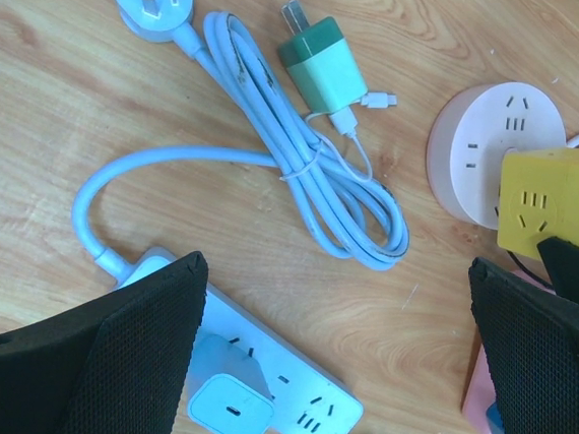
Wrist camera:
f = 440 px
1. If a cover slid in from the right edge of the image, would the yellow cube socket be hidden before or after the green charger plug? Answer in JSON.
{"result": "before"}
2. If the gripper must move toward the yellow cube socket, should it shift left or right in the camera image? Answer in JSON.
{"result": "right"}
